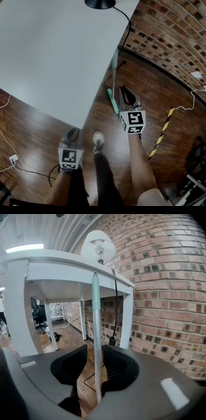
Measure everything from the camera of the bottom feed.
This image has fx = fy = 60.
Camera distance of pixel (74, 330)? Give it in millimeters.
1477 mm
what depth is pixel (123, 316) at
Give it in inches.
16.4 in
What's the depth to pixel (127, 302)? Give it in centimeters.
38.3 cm
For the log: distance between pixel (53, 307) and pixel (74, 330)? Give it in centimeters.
175.3 cm
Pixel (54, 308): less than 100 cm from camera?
No
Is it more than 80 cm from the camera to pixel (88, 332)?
Yes
